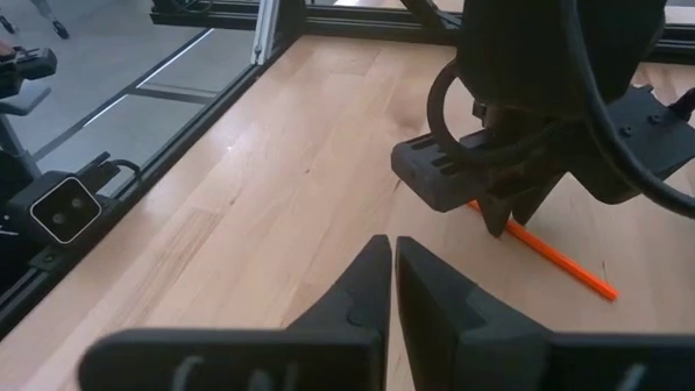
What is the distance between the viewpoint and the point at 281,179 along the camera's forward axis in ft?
1.196

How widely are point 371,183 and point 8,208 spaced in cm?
28.5

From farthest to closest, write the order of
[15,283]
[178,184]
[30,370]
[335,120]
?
1. [335,120]
2. [178,184]
3. [15,283]
4. [30,370]

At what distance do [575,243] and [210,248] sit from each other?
0.287 metres

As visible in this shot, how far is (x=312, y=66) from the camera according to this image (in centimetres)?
53.0

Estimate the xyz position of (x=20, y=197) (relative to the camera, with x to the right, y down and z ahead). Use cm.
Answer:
(-24.7, 0.1, 28.7)

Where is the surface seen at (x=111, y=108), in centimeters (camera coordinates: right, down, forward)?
(-135.6, -49.7, 219.0)

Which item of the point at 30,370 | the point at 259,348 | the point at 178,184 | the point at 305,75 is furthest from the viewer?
the point at 305,75

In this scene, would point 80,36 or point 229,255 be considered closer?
point 229,255

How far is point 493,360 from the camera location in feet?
0.159

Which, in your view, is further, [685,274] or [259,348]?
[685,274]

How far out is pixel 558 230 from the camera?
0.962 feet

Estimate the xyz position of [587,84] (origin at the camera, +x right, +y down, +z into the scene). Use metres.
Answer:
(0.082, -0.038, 0.128)

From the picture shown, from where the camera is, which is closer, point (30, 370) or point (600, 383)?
point (600, 383)

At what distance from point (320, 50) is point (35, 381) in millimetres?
491

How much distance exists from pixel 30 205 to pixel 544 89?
1.123ft

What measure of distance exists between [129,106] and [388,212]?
2.332 m

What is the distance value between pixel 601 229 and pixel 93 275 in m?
0.402

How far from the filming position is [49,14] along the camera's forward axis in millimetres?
3207

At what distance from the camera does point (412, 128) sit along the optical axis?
40.6cm

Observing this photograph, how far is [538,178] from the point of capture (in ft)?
0.798

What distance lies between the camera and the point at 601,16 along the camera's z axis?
12.3 centimetres

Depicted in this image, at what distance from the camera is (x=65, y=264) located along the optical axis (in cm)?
30.7
